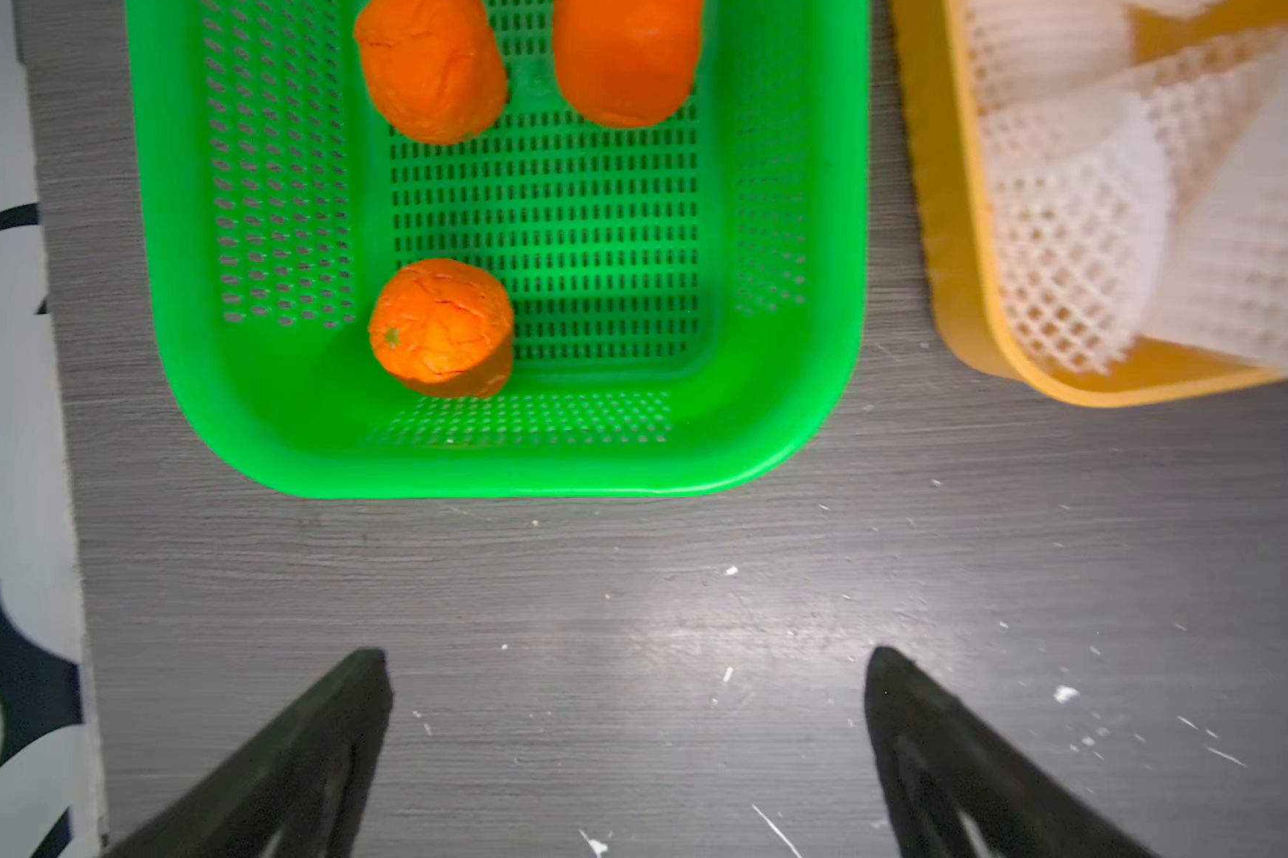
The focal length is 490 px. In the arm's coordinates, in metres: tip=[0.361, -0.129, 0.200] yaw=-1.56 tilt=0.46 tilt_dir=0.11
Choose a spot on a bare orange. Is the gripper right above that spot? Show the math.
Bare orange: at (442, 319)
Where the gripper would land: (629, 494)
Error right in the picture ~ -0.081 m
Error up in the picture ~ 0.085 m
Picture right, in the arm's axes = (cos(yaw), sin(yaw)) = (cos(-1.56), sin(-1.56)) = (0.011, -1.000)
Picture up, in the arm's axes = (-sin(yaw), cos(yaw)) = (1.000, 0.011)
Move = error right * picture right + error up * picture up = -0.081 * (0.011, -1.000) + 0.085 * (1.000, 0.011) = (0.084, 0.082) m
Target = tip + move = (0.361, -0.129) + (0.084, 0.082) = (0.445, -0.047) m
Length of the move = sqrt(0.084**2 + 0.082**2) = 0.117 m
Lined up (within 0.02 m)? 0.117 >= 0.02, so no
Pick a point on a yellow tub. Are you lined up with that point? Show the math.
Yellow tub: at (1165, 371)
Where the gripper would land: (629, 494)
Error right in the picture ~ 0.218 m
Error up in the picture ~ 0.059 m
Picture right, in the arm's axes = (cos(yaw), sin(yaw)) = (cos(-1.56), sin(-1.56)) = (0.011, -1.000)
Picture up, in the arm's axes = (-sin(yaw), cos(yaw)) = (1.000, 0.011)
Move = error right * picture right + error up * picture up = 0.218 * (0.011, -1.000) + 0.059 * (1.000, 0.011) = (0.061, -0.217) m
Target = tip + move = (0.361, -0.129) + (0.061, -0.217) = (0.422, -0.346) m
Length of the move = sqrt(0.061**2 + (-0.217)**2) = 0.225 m
Lined up (within 0.02 m)? 0.225 >= 0.02, so no
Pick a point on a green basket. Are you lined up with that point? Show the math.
Green basket: at (671, 246)
Where the gripper would land: (629, 494)
Error right in the picture ~ 0.023 m
Error up in the picture ~ 0.127 m
Picture right, in the arm's axes = (cos(yaw), sin(yaw)) = (cos(-1.56), sin(-1.56)) = (0.011, -1.000)
Picture up, in the arm's axes = (-sin(yaw), cos(yaw)) = (1.000, 0.011)
Move = error right * picture right + error up * picture up = 0.023 * (0.011, -1.000) + 0.127 * (1.000, 0.011) = (0.127, -0.022) m
Target = tip + move = (0.361, -0.129) + (0.127, -0.022) = (0.488, -0.151) m
Length of the move = sqrt(0.127**2 + (-0.022)**2) = 0.129 m
Lined up (within 0.02 m)? 0.129 >= 0.02, so no
